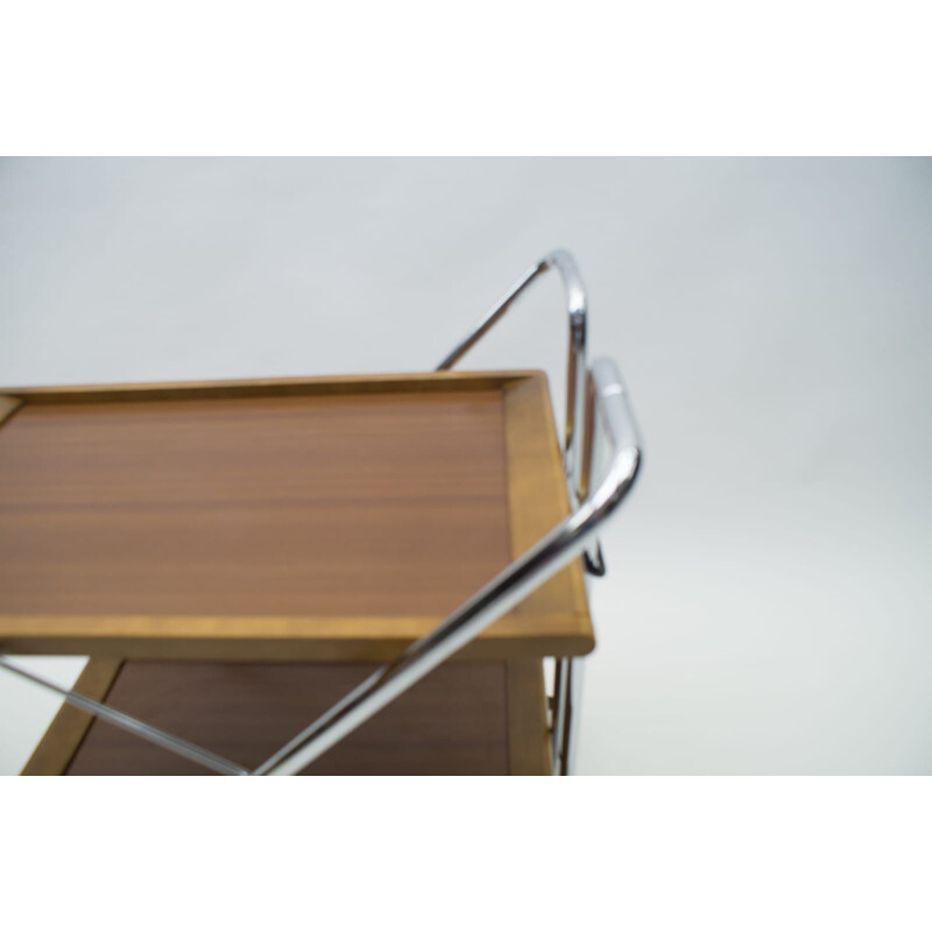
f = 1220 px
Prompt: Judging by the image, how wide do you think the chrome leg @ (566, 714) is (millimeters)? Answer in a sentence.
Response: A grasp on the chrome leg @ (566, 714) requires a jaw opening of about 24 mm.

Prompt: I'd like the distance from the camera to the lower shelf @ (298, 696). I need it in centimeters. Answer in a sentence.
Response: Relative to the camera, the lower shelf @ (298, 696) sits at a depth of 123.6 cm.

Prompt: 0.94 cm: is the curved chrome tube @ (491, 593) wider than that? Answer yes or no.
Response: Yes.

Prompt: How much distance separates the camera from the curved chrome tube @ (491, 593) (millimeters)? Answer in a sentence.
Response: Along the camera's viewing axis, the curved chrome tube @ (491, 593) is 842 mm out.

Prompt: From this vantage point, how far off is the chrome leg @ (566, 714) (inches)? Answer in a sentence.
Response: The camera sees the chrome leg @ (566, 714) at a depth of 46.1 in.

